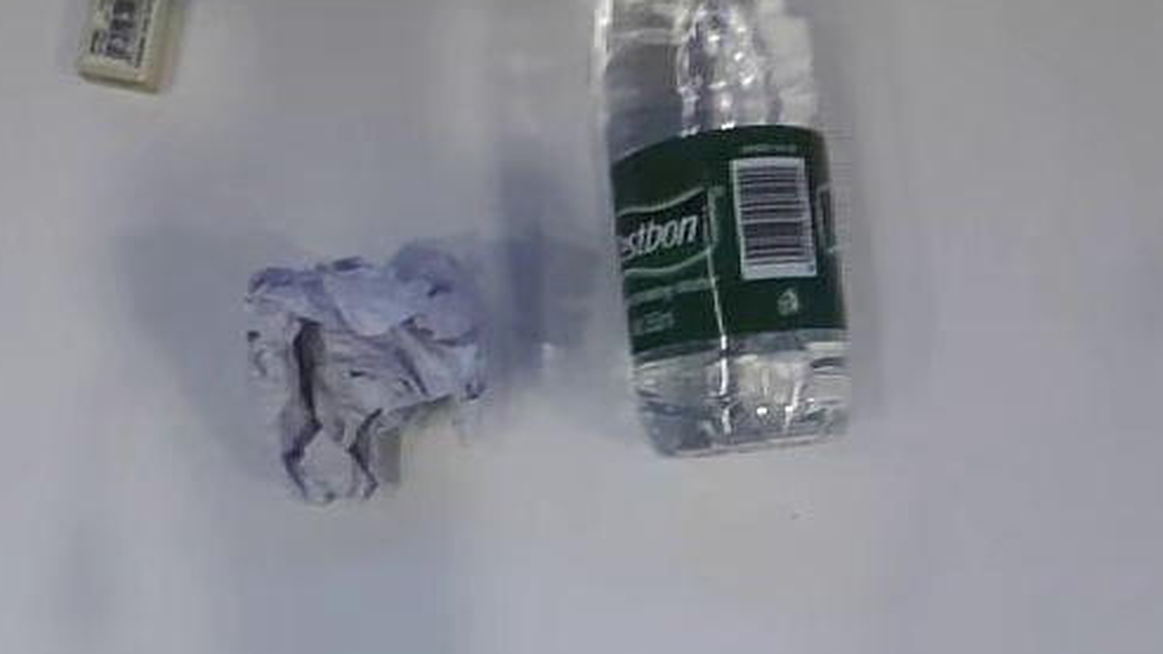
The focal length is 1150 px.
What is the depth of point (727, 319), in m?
0.298
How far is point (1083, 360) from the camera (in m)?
0.356
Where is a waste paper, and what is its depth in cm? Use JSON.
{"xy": [362, 374], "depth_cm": 30.4}
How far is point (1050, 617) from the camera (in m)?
0.356
